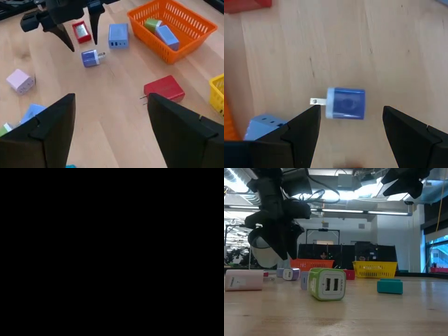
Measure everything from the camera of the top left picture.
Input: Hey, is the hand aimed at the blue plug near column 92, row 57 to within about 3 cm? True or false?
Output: False.
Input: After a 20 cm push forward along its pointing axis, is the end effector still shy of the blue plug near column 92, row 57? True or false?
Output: True.
